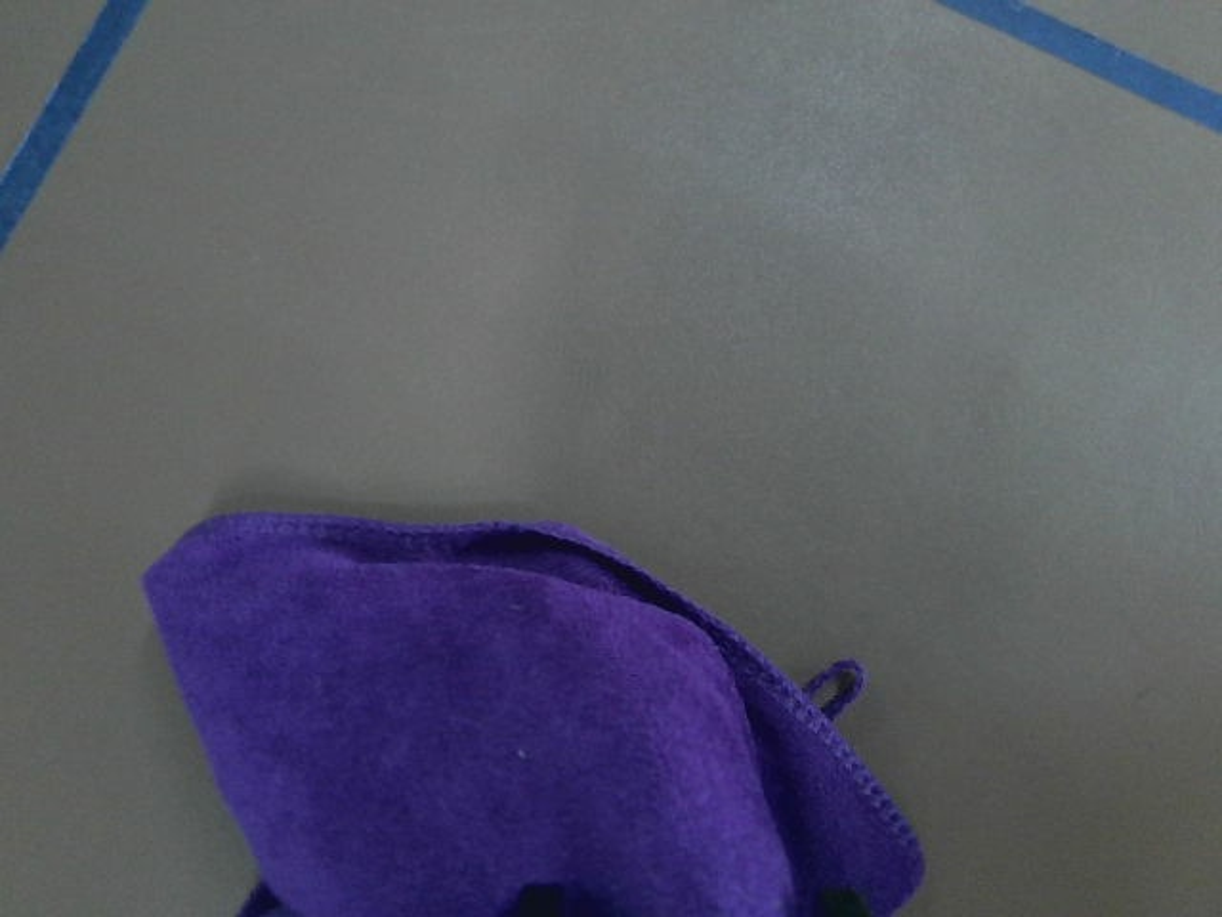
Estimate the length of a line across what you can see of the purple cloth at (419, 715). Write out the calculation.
Real size ≈ 13.7 cm
Edges: (193, 715), (823, 715)
Size in pixels = 823 − 193 = 630 px
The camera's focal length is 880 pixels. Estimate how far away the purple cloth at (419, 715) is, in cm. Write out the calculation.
Depth = focal length × real size / size in pixels = 880 × 13.7 / 630 = 19.1 cm
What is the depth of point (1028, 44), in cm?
24.0
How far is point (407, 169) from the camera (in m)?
0.231
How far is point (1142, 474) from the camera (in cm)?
22.9
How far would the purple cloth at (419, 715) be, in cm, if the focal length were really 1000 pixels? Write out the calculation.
Depth = focal length × real size / size in pixels = 1000 × 13.7 / 630 = 21.7 cm
